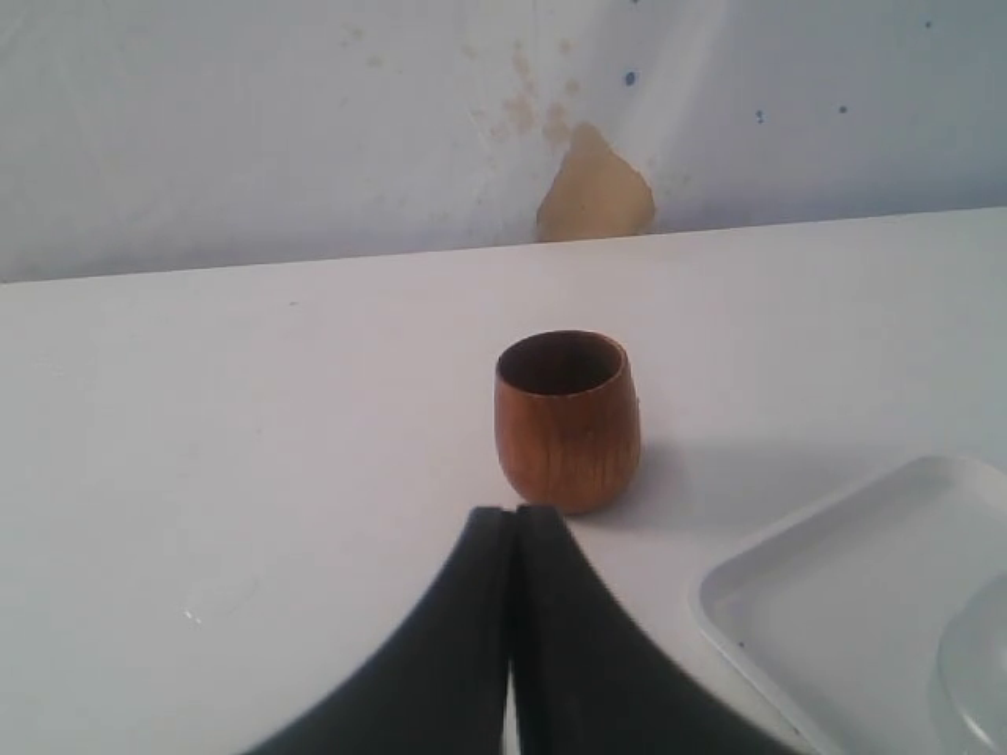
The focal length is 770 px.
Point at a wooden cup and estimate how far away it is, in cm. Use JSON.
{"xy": [568, 416], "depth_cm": 36.0}
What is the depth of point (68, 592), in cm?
40.0
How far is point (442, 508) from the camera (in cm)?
42.4
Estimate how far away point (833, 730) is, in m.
0.282
